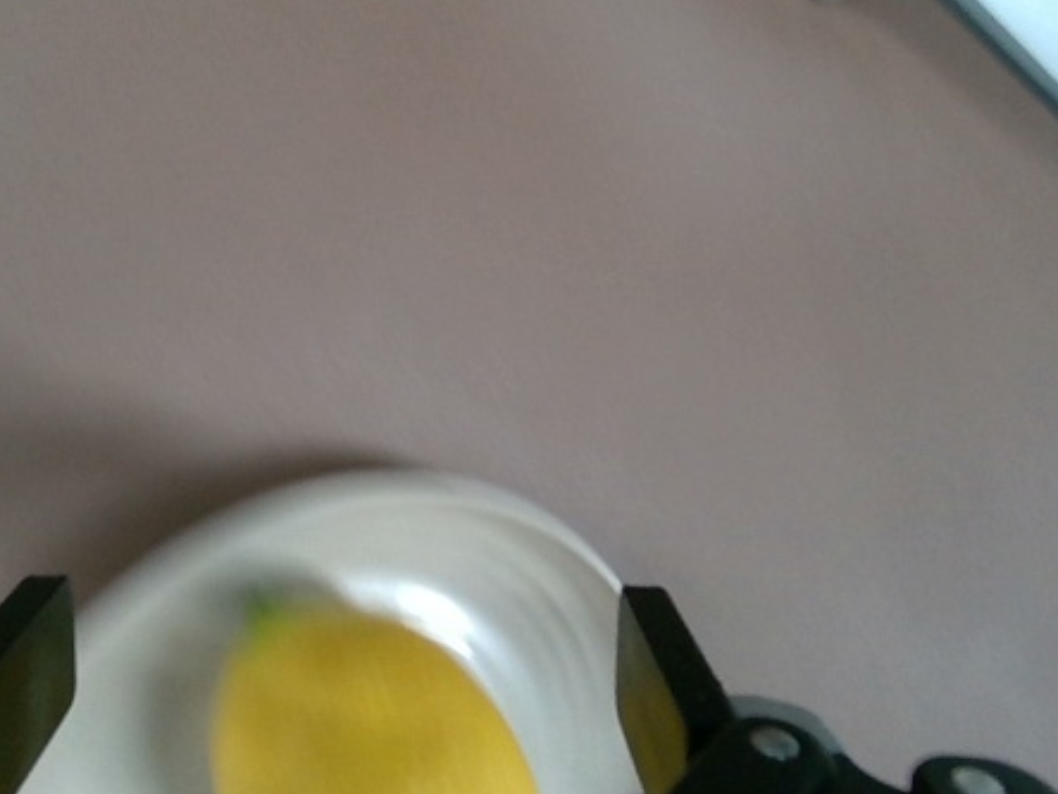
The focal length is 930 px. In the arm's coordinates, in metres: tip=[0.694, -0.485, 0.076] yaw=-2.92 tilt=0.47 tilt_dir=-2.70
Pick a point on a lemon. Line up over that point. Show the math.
Lemon: pixel (353, 733)
Going straight down, the gripper lands at: (242, 541)
Offset right in the image ≈ 0.011 m
Offset up in the image ≈ -0.032 m
Image right, in the arm's axes = (cos(yaw), sin(yaw)) = (cos(-2.92), sin(-2.92)) = (-0.976, -0.220)
Image up, in the arm's axes = (-sin(yaw), cos(yaw)) = (0.220, -0.976)
Move = offset right × image right + offset up × image up = 0.011 × (-0.976, -0.220) + (-0.032) × (0.220, -0.976) = (-0.018, 0.029) m
Goal = tip + move = (0.694, -0.485) + (-0.018, 0.029) = (0.676, -0.456) m
Distance to move = √((-0.018)² + 0.029²) = 0.034 m
Lined up already (within 0.02 m)? 0.034 ≥ 0.02, so no
